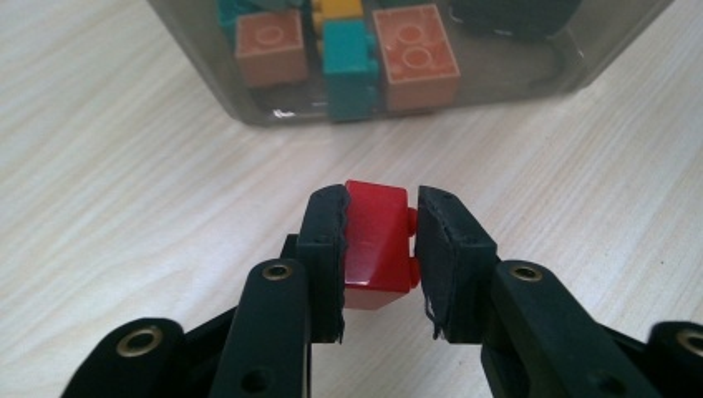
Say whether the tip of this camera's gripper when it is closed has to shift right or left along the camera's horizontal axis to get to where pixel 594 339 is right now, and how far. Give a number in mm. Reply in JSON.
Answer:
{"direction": "right", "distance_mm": 28}

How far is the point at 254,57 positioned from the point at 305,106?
39 mm

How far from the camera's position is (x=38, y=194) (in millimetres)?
174

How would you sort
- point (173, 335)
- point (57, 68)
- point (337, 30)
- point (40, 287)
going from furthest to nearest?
point (57, 68) → point (40, 287) → point (337, 30) → point (173, 335)

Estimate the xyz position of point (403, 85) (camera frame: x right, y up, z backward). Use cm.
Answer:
(2.3, 5.1, -16.0)

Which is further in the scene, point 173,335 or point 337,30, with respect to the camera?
point 337,30

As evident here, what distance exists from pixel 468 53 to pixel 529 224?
0.256 feet

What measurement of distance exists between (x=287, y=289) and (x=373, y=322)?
0.279 ft

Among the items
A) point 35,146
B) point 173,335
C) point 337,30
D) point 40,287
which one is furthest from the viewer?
point 35,146

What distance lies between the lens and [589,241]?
0.506ft

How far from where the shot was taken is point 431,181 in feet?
0.557

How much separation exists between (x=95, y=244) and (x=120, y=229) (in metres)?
0.012

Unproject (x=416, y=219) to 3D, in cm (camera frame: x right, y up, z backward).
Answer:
(2.1, -0.7, -11.7)

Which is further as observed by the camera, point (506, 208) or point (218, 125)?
point (218, 125)

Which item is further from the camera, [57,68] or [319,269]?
[57,68]

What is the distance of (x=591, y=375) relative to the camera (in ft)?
0.158

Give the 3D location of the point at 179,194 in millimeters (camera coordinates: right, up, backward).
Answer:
(-82, 2, -171)

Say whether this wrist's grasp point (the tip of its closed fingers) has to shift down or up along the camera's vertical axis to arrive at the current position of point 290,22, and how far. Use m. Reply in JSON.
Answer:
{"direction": "up", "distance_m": 0.069}

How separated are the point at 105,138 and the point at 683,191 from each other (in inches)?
11.13

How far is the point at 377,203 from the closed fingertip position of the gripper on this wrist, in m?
0.008

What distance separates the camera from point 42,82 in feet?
0.677

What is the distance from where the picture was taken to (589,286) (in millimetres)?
146

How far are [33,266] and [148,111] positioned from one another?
90 mm

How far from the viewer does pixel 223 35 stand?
12.7cm

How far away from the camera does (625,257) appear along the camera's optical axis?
15.0cm

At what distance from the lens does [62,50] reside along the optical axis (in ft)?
0.713

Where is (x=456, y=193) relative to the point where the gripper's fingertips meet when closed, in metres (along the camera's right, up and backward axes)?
(0.039, 0.010, -0.053)
